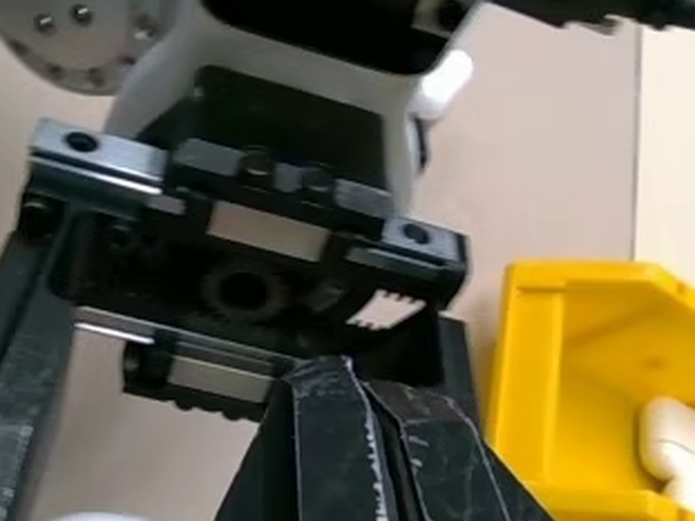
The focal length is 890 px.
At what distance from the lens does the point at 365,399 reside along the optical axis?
8.0cm

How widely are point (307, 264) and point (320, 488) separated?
8.8cm

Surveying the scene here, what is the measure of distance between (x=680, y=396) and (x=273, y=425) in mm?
405

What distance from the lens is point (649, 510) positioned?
33.2 cm

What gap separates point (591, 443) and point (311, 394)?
1.207ft

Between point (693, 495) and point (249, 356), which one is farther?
point (693, 495)

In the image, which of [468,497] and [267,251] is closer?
[468,497]

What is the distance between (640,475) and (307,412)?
1.285 ft

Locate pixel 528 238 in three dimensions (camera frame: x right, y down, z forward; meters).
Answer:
(0.091, -0.011, 0.458)

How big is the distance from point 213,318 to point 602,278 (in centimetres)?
25.8

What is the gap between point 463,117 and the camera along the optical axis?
467mm

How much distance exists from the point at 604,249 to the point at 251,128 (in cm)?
37.7

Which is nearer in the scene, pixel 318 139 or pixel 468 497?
pixel 468 497

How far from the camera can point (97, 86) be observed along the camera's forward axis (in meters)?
0.260

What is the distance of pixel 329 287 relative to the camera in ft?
0.517

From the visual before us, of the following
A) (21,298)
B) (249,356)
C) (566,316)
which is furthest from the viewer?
(566,316)

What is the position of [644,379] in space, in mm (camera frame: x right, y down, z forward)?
(142, 57, 429)

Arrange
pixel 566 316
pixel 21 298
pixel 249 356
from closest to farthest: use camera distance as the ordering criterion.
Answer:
1. pixel 21 298
2. pixel 249 356
3. pixel 566 316

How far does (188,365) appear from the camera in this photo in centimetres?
16.3

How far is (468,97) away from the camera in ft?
1.563

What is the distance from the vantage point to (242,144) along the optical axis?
0.489ft

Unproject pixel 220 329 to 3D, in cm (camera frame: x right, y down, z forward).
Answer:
(-2.3, 1.3, 16.0)

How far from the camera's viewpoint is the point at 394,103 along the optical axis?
15.6 centimetres
